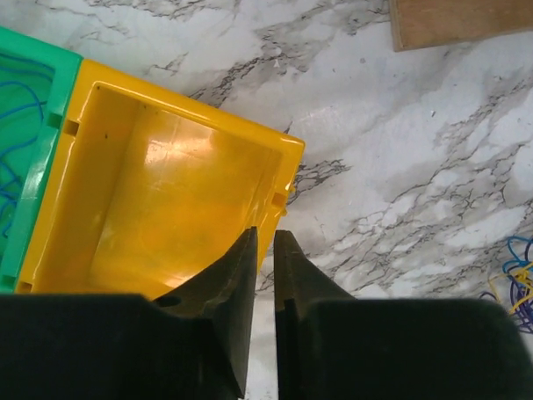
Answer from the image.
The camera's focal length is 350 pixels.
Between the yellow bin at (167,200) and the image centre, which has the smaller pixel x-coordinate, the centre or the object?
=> The object
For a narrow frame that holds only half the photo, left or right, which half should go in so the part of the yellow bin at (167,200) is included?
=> Left
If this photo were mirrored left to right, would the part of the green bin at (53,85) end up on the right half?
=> Yes
